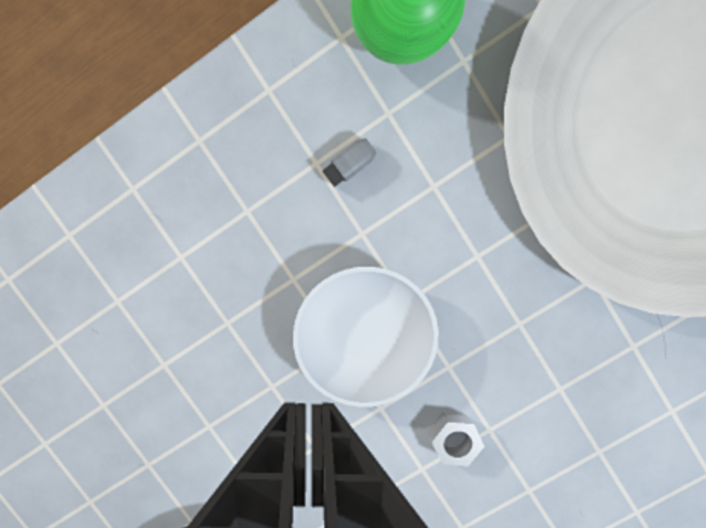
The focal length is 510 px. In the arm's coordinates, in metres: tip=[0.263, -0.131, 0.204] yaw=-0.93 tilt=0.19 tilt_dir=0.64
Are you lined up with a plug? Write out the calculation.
Plug: pixel (350, 162)
Spot straight below the gripper: (308, 268)
Error right in the image ≈ 0.027 m
Error up in the image ≈ 0.073 m
Image right, in the arm's axes = (cos(yaw), sin(yaw)) = (cos(-0.93), sin(-0.93)) = (0.598, -0.802)
Image up, in the arm's axes = (-sin(yaw), cos(yaw)) = (0.802, 0.598)
Move = error right * image right + error up * image up = 0.027 * (0.598, -0.802) + 0.073 * (0.802, 0.598) = (0.075, 0.022) m
Target = tip + move = (0.263, -0.131) + (0.075, 0.022) = (0.338, -0.109) m
Length of the move = sqrt(0.075^2 + 0.022^2) = 0.078 m
Lined up (within 0.02 m)? 0.078 >= 0.02, so no
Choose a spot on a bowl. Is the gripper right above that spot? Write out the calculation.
Bowl: pixel (365, 336)
Spot straight below the gripper: (308, 268)
Error right in the image ≈ 0.041 m
Error up in the image ≈ -0.048 m
Image right, in the arm's axes = (cos(yaw), sin(yaw)) = (cos(-0.93), sin(-0.93)) = (0.598, -0.802)
Image up, in the arm's axes = (-sin(yaw), cos(yaw)) = (0.802, 0.598)
Move = error right * image right + error up * image up = 0.041 * (0.598, -0.802) + (-0.048) * (0.802, 0.598) = (-0.014, -0.062) m
Target = tip + move = (0.263, -0.131) + (-0.014, -0.062) = (0.249, -0.193) m
Length of the move = sqrt((-0.014)^2 + (-0.062)^2) = 0.064 m
Lined up (within 0.02 m)? 0.064 >= 0.02, so no
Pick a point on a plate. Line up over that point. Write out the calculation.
Plate: pixel (686, 101)
Spot straight below the gripper: (308, 268)
Error right in the image ≈ 0.246 m
Error up in the image ≈ 0.112 m
Image right, in the arm's axes = (cos(yaw), sin(yaw)) = (cos(-0.93), sin(-0.93)) = (0.598, -0.802)
Image up, in the arm's axes = (-sin(yaw), cos(yaw)) = (0.802, 0.598)
Move = error right * image right + error up * image up = 0.246 * (0.598, -0.802) + 0.112 * (0.802, 0.598) = (0.237, -0.130) m
Target = tip + move = (0.263, -0.131) + (0.237, -0.130) = (0.500, -0.261) m
Length of the move = sqrt(0.237^2 + (-0.130)^2) = 0.270 m
Already lined up (within 0.02 m)? 0.270 >= 0.02, so no
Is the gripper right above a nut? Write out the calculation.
Nut: pixel (462, 449)
Spot straight below the gripper: (308, 268)
Error right in the image ≈ 0.114 m
Error up in the image ≈ -0.133 m
Image right, in the arm's axes = (cos(yaw), sin(yaw)) = (cos(-0.93), sin(-0.93)) = (0.598, -0.802)
Image up, in the arm's axes = (-sin(yaw), cos(yaw)) = (0.802, 0.598)
Move = error right * image right + error up * image up = 0.114 * (0.598, -0.802) + (-0.133) * (0.802, 0.598) = (-0.038, -0.171) m
Target = tip + move = (0.263, -0.131) + (-0.038, -0.171) = (0.225, -0.302) m
Length of the move = sqrt((-0.038)^2 + (-0.171)^2) = 0.175 m
Lined up (within 0.02 m)? 0.175 >= 0.02, so no
